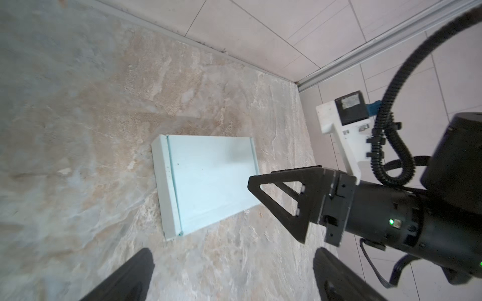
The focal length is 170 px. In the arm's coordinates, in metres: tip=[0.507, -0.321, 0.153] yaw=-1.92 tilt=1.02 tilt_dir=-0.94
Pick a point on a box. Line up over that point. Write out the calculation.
Box: at (208, 179)
Where the gripper would land: (147, 239)
Offset right in the picture ~ 0.051 m
Offset up in the picture ~ 0.064 m
Picture right, in the arm's axes = (cos(yaw), sin(yaw)) = (cos(-1.92), sin(-1.92)) = (-0.342, -0.940)
Picture up, in the arm's axes = (-sin(yaw), cos(yaw)) = (0.940, -0.342)
Move = offset right * picture right + offset up * picture up = 0.051 * (-0.342, -0.940) + 0.064 * (0.940, -0.342) = (0.043, -0.070) m
Goal = tip + move = (0.507, -0.321) + (0.043, -0.070) = (0.550, -0.391) m
Length of the move = sqrt(0.043**2 + (-0.070)**2) = 0.082 m
Lined up before moving (within 0.02 m)? 0.082 >= 0.02, so no
